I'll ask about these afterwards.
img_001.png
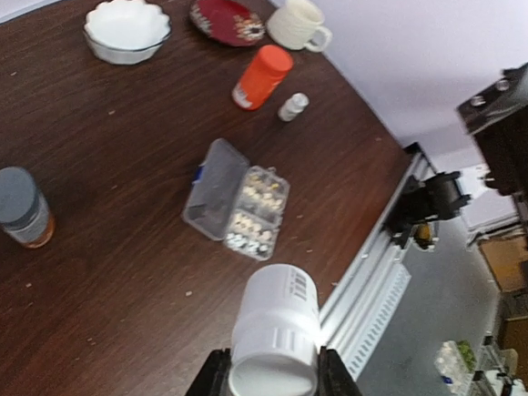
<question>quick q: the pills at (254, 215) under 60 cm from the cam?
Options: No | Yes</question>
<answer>Yes</answer>
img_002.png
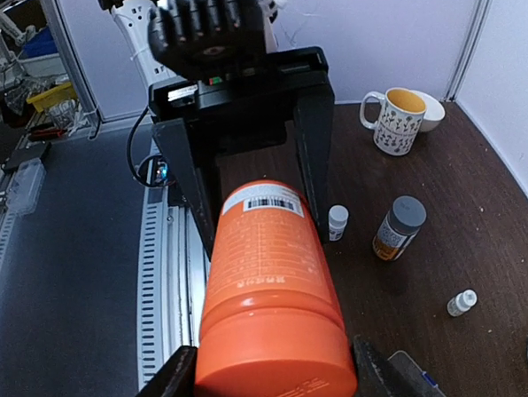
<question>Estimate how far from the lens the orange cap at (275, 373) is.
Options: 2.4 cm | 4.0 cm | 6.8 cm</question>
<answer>6.8 cm</answer>
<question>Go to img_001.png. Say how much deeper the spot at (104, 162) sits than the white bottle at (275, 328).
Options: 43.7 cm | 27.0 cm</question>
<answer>27.0 cm</answer>
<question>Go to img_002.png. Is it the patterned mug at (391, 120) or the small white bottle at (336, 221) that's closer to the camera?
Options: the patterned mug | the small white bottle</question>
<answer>the small white bottle</answer>
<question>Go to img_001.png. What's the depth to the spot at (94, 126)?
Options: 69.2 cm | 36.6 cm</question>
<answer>36.6 cm</answer>
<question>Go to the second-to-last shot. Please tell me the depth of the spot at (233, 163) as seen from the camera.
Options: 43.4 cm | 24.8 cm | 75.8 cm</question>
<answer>43.4 cm</answer>
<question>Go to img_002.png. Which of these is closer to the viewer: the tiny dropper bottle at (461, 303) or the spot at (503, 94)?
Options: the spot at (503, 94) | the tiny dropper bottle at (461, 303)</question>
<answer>the tiny dropper bottle at (461, 303)</answer>
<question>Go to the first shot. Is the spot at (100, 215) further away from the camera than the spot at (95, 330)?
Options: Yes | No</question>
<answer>Yes</answer>
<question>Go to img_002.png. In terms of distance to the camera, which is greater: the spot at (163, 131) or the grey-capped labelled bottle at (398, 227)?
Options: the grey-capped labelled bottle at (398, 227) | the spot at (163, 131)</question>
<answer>the grey-capped labelled bottle at (398, 227)</answer>
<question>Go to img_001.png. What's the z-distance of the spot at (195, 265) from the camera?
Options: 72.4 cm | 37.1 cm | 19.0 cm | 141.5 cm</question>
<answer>37.1 cm</answer>
